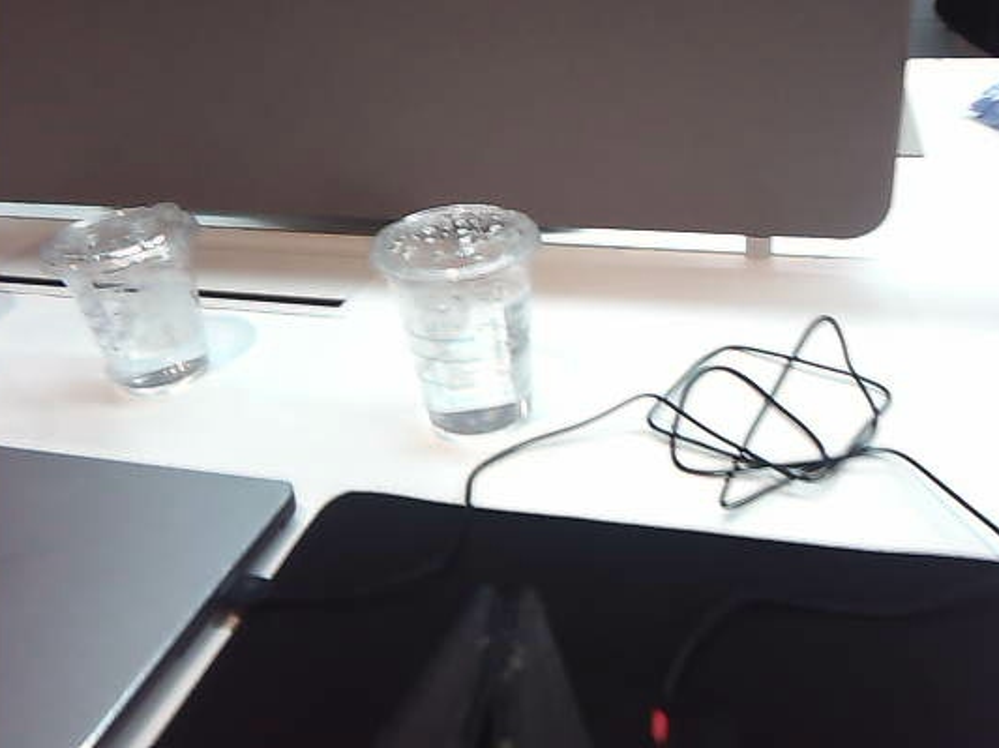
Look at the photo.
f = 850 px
If the camera wanted to lean toward the laptop @ (92,580), which way would it lean, right or left? Left.
Which side of the image is free of the laptop @ (92,580), right or left? Right.
In a left-right flipped copy of this image, is the gripper to the left or right of the coffee cup @ (462,317)? Left.
Relative to the coffee cup @ (462,317), which way, left or right in the camera view, is the gripper's sideways misalignment? Right.
